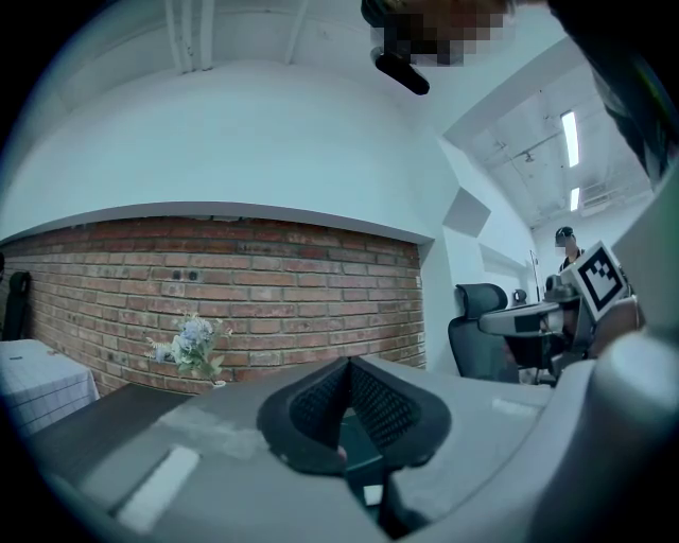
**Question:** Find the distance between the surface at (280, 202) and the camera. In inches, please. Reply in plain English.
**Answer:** From the viewpoint of this photo, the surface at (280, 202) is 19.2 inches away.

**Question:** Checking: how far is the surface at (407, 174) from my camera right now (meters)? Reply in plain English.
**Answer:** In camera coordinates, the surface at (407, 174) has a depth of 0.780 meters.

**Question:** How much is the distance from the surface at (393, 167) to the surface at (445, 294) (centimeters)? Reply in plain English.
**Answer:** The surface at (445, 294) lies at a distance from the surface at (393, 167) of about 71.0 centimeters.

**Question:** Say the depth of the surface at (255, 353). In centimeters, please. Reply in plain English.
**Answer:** The camera is separated from the surface at (255, 353) by 49.1 centimeters.

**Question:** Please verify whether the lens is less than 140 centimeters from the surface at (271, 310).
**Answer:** Yep

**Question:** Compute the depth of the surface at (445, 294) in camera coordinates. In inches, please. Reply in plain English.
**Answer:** The surface at (445, 294) lies at roughly 27.2 inches from the camera.

